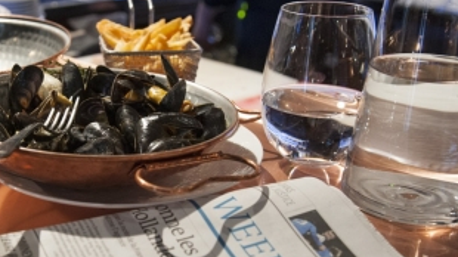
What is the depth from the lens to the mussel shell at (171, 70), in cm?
80.2
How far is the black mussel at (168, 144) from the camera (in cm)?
66.3
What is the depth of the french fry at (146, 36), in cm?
99.0
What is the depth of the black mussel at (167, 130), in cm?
69.8
